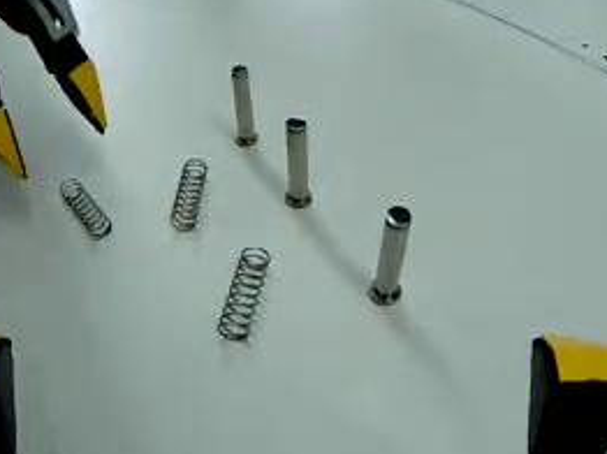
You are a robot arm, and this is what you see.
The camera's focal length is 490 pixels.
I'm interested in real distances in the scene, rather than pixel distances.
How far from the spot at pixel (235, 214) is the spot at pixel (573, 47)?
About 41.7cm.

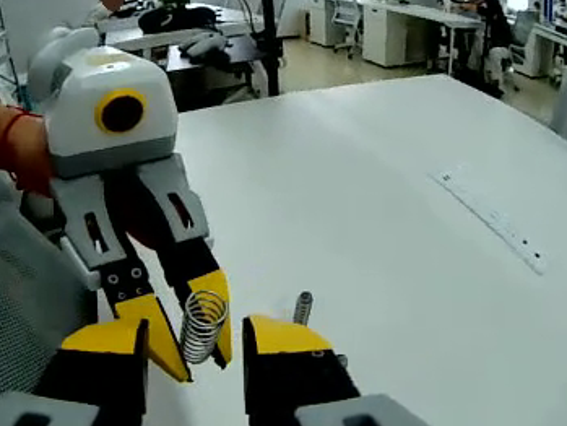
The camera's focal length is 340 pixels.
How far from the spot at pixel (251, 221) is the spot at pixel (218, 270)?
About 31.7cm.

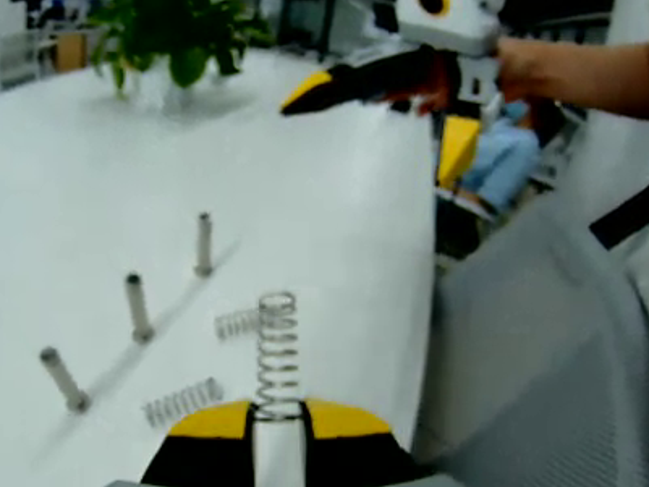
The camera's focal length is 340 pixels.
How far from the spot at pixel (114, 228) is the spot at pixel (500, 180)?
About 105.3cm.

